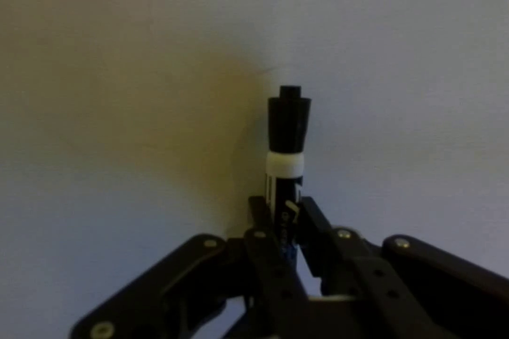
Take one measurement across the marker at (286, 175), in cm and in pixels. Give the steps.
Physical size ≈ 1.6 cm
Edge pixels: (265, 174), (302, 177)
Size in pixels = √((302 − 265)² + (177 − 174)²) = 37 px
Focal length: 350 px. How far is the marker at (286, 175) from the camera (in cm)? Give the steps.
Distance from the camera = focal length × physical size ÷ size in pixels = 350 × 1.6 ÷ 37 = 15.1 cm
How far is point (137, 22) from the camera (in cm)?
15.4
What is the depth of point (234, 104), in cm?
16.5
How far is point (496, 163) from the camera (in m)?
0.17
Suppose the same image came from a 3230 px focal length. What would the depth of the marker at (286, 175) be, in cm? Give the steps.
Distance from the camera = focal length × physical size ÷ size in pixels = 3230 × 1.6 ÷ 37 = 139.7 cm
